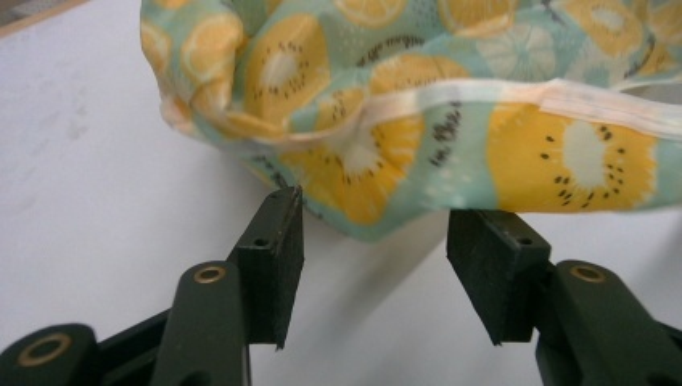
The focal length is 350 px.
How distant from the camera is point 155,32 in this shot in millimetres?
108

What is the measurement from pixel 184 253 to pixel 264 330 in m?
0.105

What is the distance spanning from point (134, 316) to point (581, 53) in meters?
0.234

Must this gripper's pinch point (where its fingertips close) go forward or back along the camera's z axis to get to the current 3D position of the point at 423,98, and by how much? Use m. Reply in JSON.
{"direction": "back", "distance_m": 0.026}

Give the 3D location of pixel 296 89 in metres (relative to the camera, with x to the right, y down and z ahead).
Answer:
(-0.017, -0.039, 0.132)

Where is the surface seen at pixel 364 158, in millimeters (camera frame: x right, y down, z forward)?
(6, -10, 97)

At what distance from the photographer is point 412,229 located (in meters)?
0.159

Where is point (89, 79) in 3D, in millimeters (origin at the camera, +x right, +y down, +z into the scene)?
(-186, -84, 255)

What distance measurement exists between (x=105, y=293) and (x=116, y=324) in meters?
0.017

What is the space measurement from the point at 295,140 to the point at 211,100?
0.025m

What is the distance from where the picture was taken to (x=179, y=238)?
169mm

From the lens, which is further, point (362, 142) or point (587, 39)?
point (587, 39)

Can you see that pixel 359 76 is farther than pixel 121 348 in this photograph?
Yes

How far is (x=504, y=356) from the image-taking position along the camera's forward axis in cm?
12.7

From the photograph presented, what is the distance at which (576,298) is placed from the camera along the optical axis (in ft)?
0.197

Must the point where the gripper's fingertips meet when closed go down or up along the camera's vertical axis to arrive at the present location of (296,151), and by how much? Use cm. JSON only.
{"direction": "up", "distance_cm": 2.0}

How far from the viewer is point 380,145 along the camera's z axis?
94 mm

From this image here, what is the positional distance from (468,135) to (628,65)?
150 millimetres

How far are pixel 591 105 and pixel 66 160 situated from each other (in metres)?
0.258

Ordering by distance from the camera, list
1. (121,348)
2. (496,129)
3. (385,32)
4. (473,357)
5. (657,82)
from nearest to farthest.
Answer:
(121,348) → (496,129) → (473,357) → (385,32) → (657,82)

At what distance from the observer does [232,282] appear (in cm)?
6.6

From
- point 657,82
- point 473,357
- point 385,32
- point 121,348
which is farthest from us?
point 657,82

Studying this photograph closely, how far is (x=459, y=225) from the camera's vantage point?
0.317 ft

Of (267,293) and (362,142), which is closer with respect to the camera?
(267,293)

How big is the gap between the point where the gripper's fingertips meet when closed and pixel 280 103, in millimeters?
51

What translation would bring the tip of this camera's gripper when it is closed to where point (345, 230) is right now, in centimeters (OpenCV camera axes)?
(-0.8, 0.5, 0.6)

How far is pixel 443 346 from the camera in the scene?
131 mm
